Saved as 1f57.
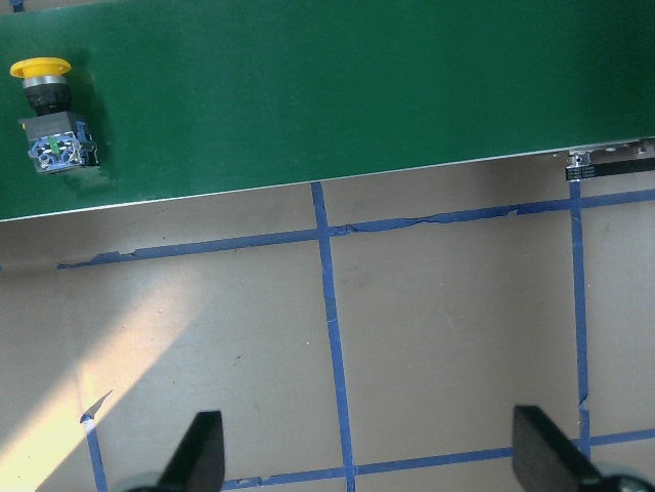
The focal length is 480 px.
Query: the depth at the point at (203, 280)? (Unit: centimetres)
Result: 44.4 cm
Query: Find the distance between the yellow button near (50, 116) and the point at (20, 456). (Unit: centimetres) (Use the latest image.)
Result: 34.0 cm
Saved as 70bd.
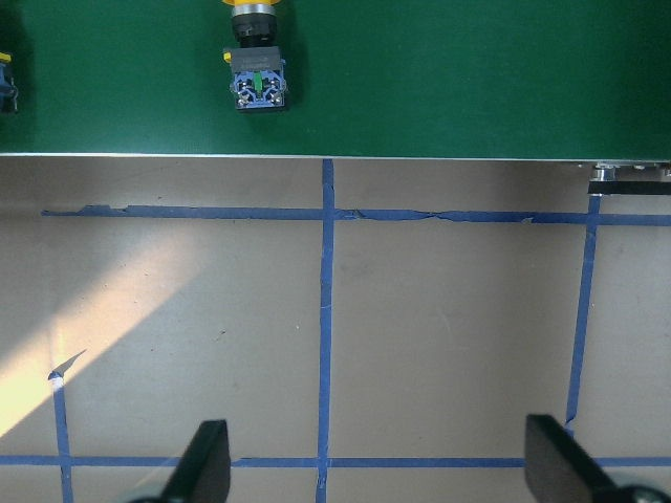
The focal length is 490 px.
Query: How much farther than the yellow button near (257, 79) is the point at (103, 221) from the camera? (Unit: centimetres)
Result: 11.0 cm
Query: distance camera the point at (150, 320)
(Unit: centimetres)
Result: 44.0 cm
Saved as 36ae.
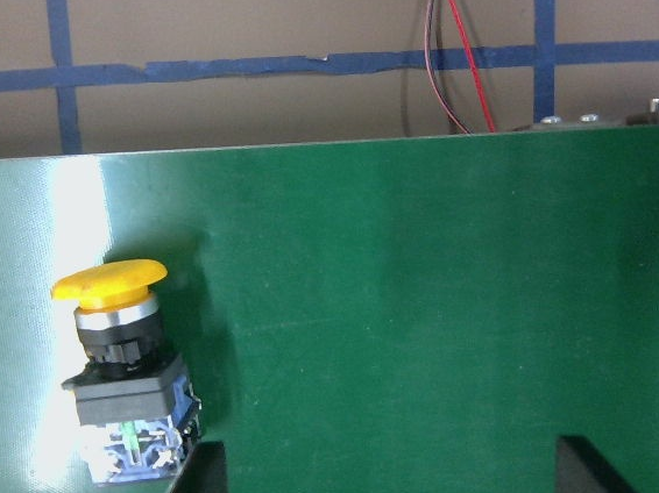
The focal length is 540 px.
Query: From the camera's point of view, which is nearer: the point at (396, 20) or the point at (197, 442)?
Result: the point at (197, 442)
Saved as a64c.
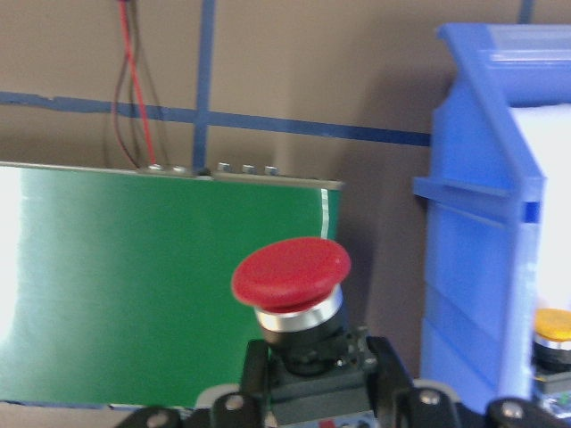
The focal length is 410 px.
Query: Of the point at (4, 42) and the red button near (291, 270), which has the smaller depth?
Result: the red button near (291, 270)
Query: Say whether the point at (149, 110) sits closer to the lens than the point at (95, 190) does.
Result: no
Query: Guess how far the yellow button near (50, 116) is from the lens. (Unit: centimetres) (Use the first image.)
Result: 33.8 cm
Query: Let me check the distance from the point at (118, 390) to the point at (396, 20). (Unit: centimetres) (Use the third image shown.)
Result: 20.4 cm
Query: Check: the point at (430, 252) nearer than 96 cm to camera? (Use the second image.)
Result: yes
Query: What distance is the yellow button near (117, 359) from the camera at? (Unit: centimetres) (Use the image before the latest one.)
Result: 19.4 cm
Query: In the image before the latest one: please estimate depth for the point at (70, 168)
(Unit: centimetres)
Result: 20.8 cm
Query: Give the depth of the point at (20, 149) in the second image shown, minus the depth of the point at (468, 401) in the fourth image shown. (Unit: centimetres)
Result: 8.3 cm
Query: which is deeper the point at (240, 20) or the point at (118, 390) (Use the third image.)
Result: the point at (240, 20)
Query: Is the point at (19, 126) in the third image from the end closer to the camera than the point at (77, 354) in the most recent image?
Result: no
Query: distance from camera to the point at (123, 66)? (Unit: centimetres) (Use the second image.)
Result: 33.7 cm
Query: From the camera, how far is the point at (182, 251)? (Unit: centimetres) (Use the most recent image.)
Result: 25.1 cm
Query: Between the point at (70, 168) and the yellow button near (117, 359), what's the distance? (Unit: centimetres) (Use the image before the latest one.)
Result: 7.5 cm
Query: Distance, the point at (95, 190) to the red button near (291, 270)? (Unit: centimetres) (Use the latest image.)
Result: 15.2 cm
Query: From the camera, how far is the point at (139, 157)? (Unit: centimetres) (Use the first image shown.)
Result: 36.0 cm
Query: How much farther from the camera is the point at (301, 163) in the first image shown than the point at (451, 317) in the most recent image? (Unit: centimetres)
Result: 6.3 cm
